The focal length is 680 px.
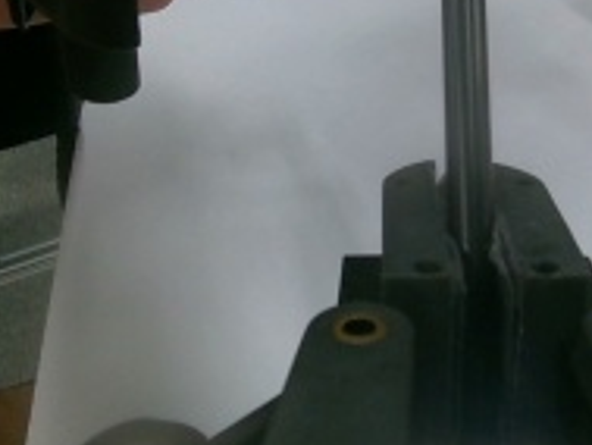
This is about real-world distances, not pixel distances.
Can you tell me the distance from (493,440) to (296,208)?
0.662 feet

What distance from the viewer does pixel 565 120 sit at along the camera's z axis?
279 mm

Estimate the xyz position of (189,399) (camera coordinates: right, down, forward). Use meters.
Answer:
(-0.032, 0.055, 0.224)

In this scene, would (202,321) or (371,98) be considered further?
(371,98)

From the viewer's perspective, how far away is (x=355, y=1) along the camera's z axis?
0.424m

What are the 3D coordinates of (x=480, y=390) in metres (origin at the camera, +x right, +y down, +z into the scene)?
(0.023, 0.021, 0.083)

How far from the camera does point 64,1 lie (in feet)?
0.396

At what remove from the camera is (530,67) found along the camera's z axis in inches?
12.52

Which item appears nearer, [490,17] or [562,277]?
[562,277]

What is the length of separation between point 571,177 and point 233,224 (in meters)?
0.137

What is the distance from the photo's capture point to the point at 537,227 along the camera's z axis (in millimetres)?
81

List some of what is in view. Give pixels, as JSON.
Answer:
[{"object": "handle", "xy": [462, 7]}]

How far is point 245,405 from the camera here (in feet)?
0.707

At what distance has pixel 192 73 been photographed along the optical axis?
0.400 metres

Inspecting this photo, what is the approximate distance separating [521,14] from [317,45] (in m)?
0.117

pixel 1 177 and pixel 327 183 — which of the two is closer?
pixel 327 183

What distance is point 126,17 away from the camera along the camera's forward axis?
121mm

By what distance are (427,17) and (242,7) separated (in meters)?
0.137
